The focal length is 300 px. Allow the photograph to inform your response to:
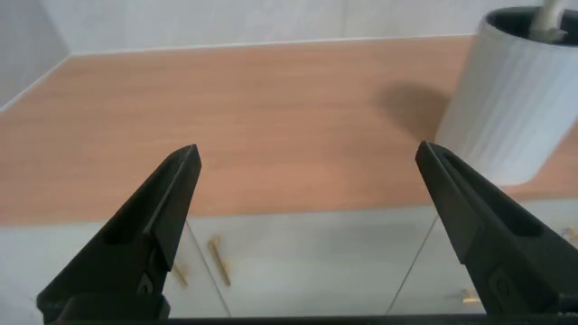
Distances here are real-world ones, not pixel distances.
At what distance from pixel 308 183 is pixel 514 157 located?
0.275 meters

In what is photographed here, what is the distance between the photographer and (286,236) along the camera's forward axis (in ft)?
1.490

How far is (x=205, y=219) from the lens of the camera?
406 mm

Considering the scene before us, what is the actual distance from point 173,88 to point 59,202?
0.330 meters

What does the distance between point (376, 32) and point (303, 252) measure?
64.6cm

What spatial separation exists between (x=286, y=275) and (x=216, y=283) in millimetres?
146

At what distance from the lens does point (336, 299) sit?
696 mm

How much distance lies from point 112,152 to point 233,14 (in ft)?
1.603

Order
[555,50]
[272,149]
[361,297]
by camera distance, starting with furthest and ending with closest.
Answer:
1. [361,297]
2. [272,149]
3. [555,50]

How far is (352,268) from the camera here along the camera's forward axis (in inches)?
22.07

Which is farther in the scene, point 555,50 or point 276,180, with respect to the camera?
point 276,180

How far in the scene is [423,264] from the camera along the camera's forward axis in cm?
56.4

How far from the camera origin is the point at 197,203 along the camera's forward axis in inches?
16.34

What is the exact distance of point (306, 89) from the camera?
2.050 feet

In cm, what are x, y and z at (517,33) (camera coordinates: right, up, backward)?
(27.2, 15.5, -34.0)

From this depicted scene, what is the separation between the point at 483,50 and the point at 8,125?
83.5cm

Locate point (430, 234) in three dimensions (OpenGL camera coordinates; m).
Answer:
(0.232, -0.112, -0.471)

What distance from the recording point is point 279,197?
0.418 m

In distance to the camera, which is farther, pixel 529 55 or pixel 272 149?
pixel 272 149

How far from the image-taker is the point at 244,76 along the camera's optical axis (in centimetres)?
68.5

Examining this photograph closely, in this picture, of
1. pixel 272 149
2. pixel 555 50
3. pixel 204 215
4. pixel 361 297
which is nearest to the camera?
pixel 555 50

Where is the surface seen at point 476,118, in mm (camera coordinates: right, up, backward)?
(239, 59, -365)

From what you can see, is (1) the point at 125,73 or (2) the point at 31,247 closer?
(2) the point at 31,247
